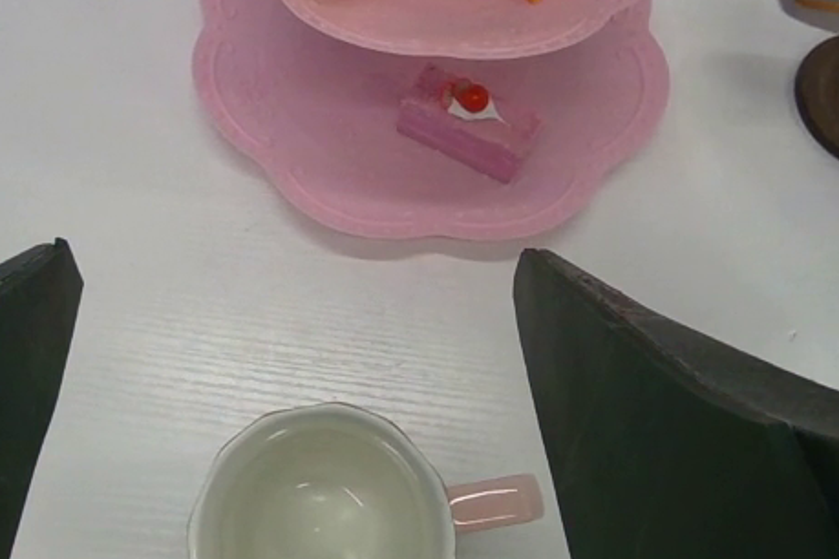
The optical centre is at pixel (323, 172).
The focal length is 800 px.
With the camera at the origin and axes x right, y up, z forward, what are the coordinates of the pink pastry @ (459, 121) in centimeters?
6.7, 2.5, 39.2

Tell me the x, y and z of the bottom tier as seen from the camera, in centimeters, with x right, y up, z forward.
-1.4, 4.5, 43.6

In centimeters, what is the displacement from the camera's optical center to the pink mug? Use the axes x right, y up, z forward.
0.3, -12.6, 28.6

